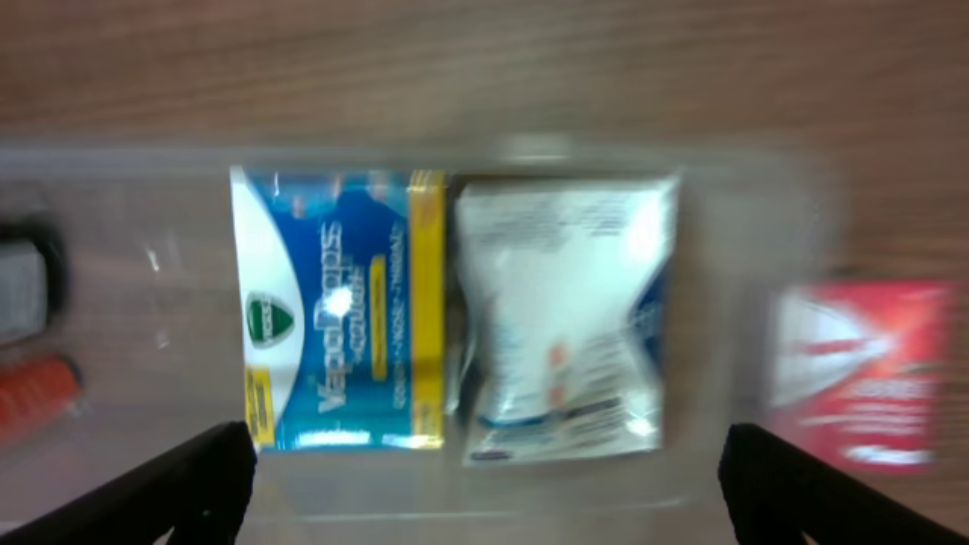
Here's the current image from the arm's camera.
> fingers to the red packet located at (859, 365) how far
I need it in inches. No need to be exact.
8 inches
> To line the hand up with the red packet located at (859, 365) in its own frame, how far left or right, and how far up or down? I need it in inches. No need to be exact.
6 inches right / 2 inches down
